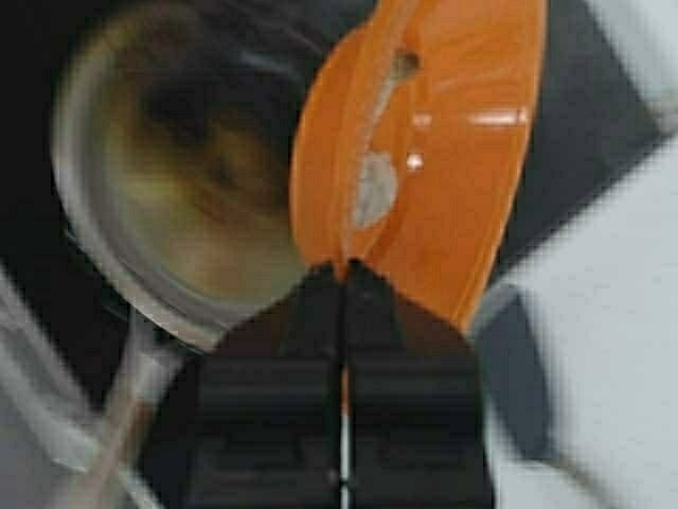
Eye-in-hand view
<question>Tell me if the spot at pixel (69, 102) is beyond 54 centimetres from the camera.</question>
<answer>no</answer>
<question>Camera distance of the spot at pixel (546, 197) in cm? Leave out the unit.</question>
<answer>50.2</answer>
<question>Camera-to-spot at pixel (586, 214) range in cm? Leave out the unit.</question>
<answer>52.3</answer>
